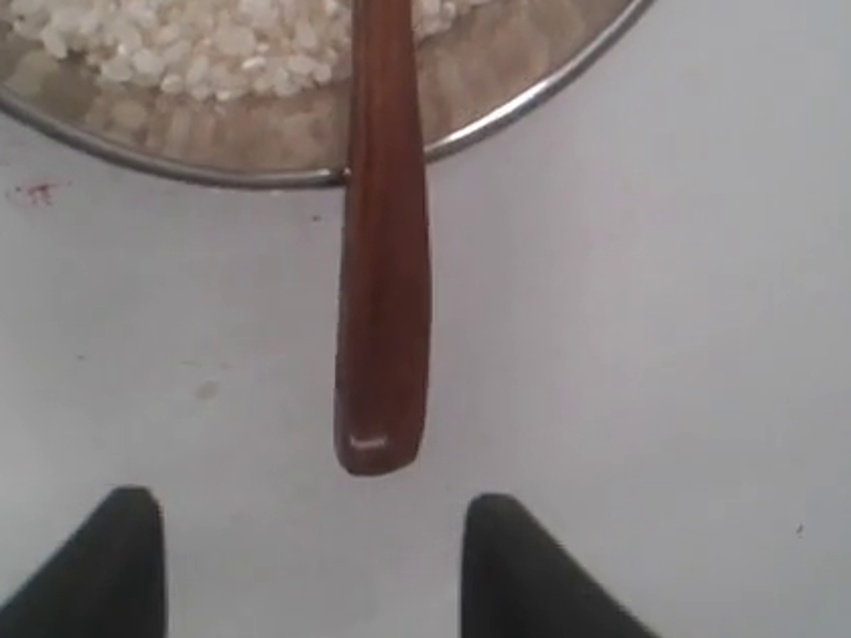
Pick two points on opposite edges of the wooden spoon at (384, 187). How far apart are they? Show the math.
Actual span ≈ 1.2 cm
Edge pixels: (348, 186), (425, 189)
Span in the image = √((425 - 348)² + (189 - 186)²) = 77 px
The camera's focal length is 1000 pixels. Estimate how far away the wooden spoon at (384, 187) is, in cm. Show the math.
Distance from the camera = focal length · actual span / span in the image = 1000 · 1.2 / 77 = 15.6 cm
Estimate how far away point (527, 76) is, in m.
0.158
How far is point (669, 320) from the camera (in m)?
0.288
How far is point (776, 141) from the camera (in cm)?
26.9
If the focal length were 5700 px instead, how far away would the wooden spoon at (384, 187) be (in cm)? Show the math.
Distance from the camera = focal length · actual span / span in the image = 5700 · 1.2 / 77 = 88.8 cm
